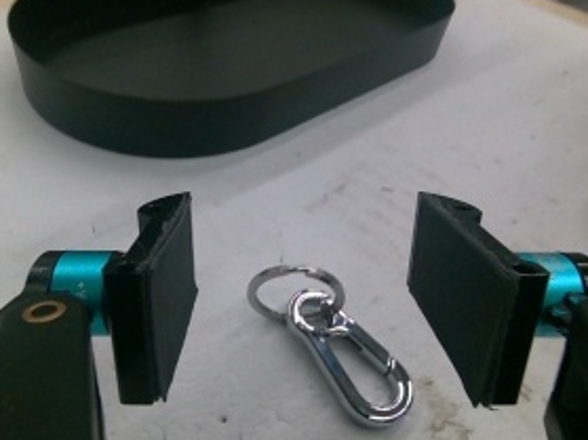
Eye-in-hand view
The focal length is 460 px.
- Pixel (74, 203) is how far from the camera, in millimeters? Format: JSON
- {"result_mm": 173}
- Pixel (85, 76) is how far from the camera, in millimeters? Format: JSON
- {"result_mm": 236}
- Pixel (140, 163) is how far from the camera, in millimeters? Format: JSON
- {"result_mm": 196}
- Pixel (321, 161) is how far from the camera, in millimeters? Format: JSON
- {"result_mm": 219}
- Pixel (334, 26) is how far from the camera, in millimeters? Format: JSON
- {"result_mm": 333}
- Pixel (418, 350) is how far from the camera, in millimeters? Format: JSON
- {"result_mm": 155}
